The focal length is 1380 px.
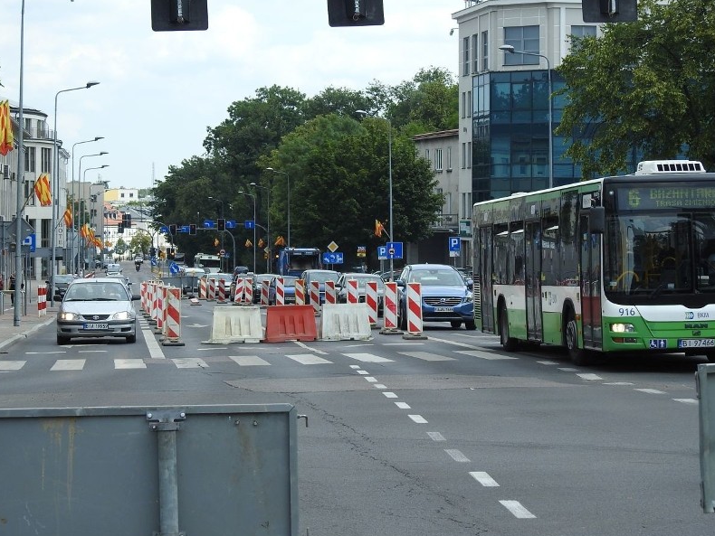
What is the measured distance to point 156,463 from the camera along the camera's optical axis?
515 cm

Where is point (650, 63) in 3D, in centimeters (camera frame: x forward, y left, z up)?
(4175, -882, 616)

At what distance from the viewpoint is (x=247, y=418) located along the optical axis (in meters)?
5.13

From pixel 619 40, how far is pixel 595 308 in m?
23.4

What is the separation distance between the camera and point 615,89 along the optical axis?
42461 mm

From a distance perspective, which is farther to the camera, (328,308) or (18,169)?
(18,169)

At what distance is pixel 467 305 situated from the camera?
38761 millimetres

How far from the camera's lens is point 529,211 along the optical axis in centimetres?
2477

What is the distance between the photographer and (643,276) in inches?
796

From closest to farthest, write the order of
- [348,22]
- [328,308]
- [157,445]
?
[157,445], [348,22], [328,308]

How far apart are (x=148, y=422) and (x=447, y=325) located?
39051 mm

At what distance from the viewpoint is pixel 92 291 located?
33126mm

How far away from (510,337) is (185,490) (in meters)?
21.7

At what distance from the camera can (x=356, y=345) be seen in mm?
29823

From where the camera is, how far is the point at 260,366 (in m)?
22.9

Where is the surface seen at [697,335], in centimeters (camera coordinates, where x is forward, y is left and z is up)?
(2016, -494, -99)

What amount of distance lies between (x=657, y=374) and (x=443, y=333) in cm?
1655

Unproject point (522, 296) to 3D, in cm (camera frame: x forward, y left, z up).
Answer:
(2525, -301, -51)

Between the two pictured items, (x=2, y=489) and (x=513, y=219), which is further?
(x=513, y=219)

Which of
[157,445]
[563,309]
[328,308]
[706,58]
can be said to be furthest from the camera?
[706,58]

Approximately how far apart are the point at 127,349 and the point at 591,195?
480 inches

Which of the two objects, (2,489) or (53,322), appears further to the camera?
(53,322)

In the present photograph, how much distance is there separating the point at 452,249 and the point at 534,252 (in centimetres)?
3956
